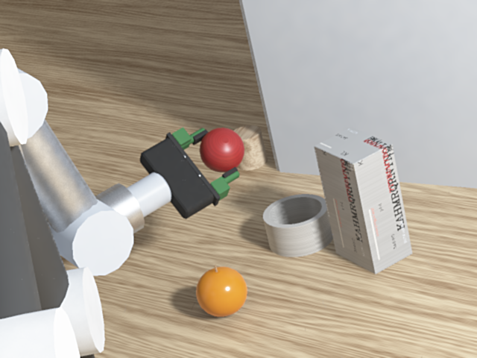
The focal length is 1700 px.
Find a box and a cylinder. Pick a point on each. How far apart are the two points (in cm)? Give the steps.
Box: at (364, 199), depth ≈ 223.8 cm
Cylinder: at (252, 148), depth ≈ 261.7 cm
Offset in the image plane ≈ 16.2 cm
Depth offset = 261.7 − 223.8 = 37.9 cm
Total distance = √(offset in the image plane² + depth offset²) = √(16.2² + 37.9²) = 41.2 cm
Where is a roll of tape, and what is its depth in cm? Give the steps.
Location: (297, 225)
Edge pixels: (266, 232), (328, 219)
Size in the image = √((328 − 266)² + (232 − 219)²) = 63 px
Real size ≈ 9.0 cm
Distance from the camera = focal length × real size / size in the image = 1700 × 9.0 / 63 = 242.9 cm
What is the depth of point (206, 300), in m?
2.244
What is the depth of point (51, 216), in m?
2.180
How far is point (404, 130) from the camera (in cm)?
245.1
